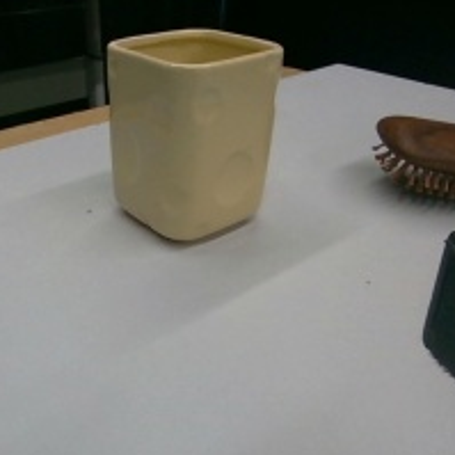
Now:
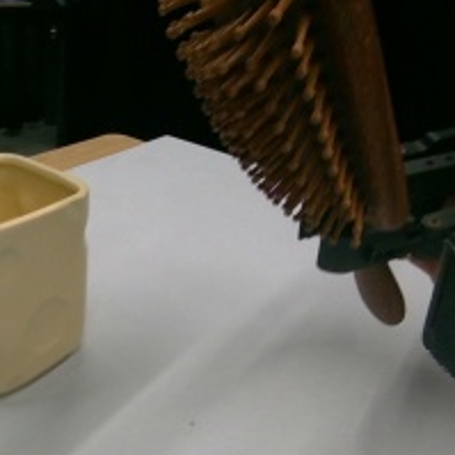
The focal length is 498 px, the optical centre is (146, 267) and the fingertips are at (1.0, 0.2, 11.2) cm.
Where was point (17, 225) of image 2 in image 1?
[222, 65]
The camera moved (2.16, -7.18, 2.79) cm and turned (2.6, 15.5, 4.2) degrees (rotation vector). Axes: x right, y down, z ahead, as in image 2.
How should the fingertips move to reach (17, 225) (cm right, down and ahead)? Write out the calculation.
Same point in image 1: (222, 65)
Lens distortion: small
Without the rotation = (222, 65) rotated by (-2.6, -15.5, -4.2) degrees = (72, 91)
Shift in y = 91 - 225 = -134 px
Pixels from centre = 91 - 267 = -176 px
Depth = (focal length × move down - pixels from centre × move ahead) / shift = (498 × (-7.18) - (-176) × 2.79) / (-134) = (-3575.64 - (-491.04)) / (-134) = -3084.6 / (-134) = 23.0 cm
Right of the camera = (x - centre x) × depth / focal length = (17 - 146) × 23.0 / 498 = -6.0 cm
Down from the camera = (y - centre y) × depth / focal length = (225 - 267) × 23.0 / 498 = -1.9 cm
From the fingertips = (right, down, depth) - fingertips = (-6.0, -1.9, 23.0) - (1.0, 0.2, 11.2) = (-7.0, -2.1, 11.8) cm
Between the fingers? no
